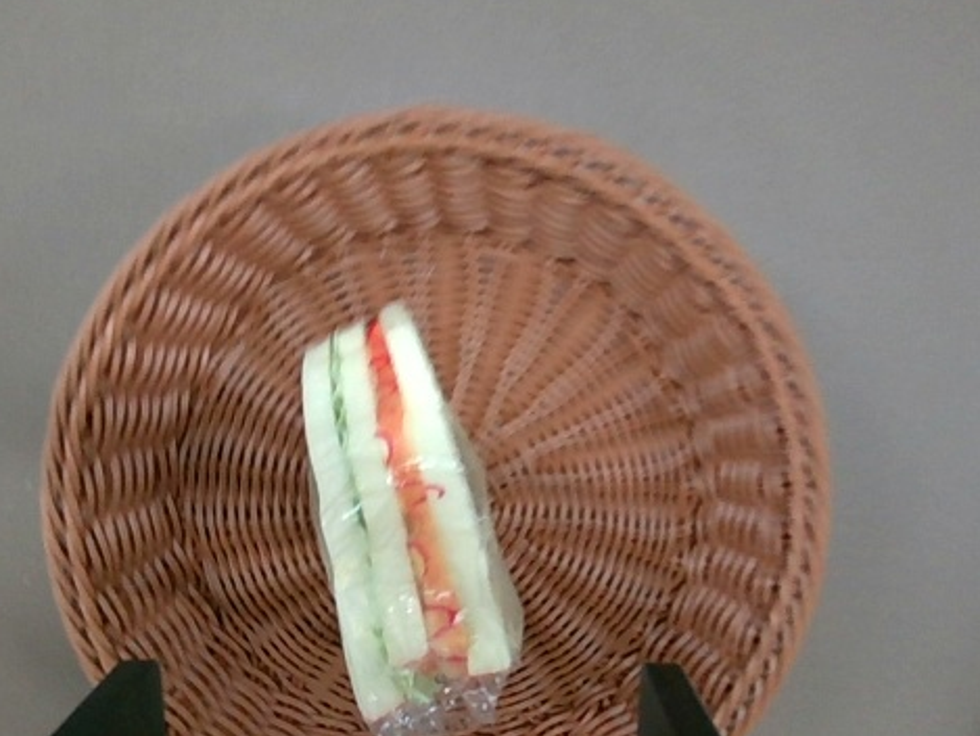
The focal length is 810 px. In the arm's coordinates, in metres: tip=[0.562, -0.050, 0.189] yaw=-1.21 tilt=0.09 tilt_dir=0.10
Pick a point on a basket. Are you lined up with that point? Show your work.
Basket: pixel (671, 325)
Going straight down, the gripper lands at: (419, 570)
Offset right in the image: about 0.099 m
Offset up in the image: about 0.075 m
Image right, in the arm's axes = (cos(yaw), sin(yaw)) = (cos(-1.21), sin(-1.21)) = (0.353, -0.936)
Image up, in the arm's axes = (-sin(yaw), cos(yaw)) = (0.936, 0.353)
Move = offset right * image right + offset up * image up = 0.099 * (0.353, -0.936) + 0.075 * (0.936, 0.353) = (0.105, -0.066) m
New position = tip + move = (0.562, -0.050) + (0.105, -0.066) = (0.667, -0.116) m
Length of the move = sqrt(0.105^2 + (-0.066)^2) = 0.124 m
Lined up (within 0.02 m)? 0.124 >= 0.02, so no
